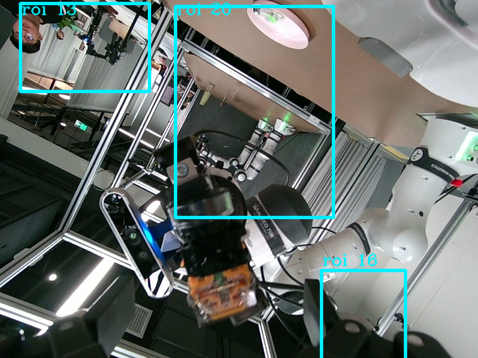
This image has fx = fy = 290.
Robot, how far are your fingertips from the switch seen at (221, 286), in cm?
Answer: 0.8 centimeters.
